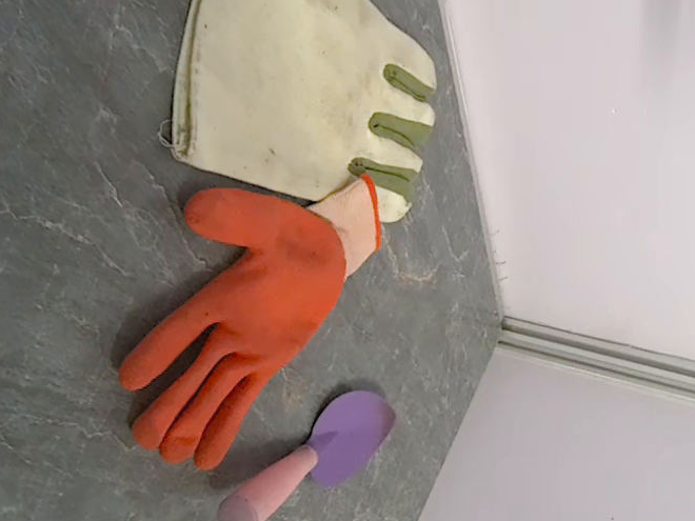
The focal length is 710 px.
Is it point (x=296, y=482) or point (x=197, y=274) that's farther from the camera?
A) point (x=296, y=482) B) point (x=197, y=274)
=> A)
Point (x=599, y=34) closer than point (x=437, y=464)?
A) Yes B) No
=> A)
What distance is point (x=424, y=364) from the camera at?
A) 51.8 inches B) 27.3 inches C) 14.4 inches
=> B)
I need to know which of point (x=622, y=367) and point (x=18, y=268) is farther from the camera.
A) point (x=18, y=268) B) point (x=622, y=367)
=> B)
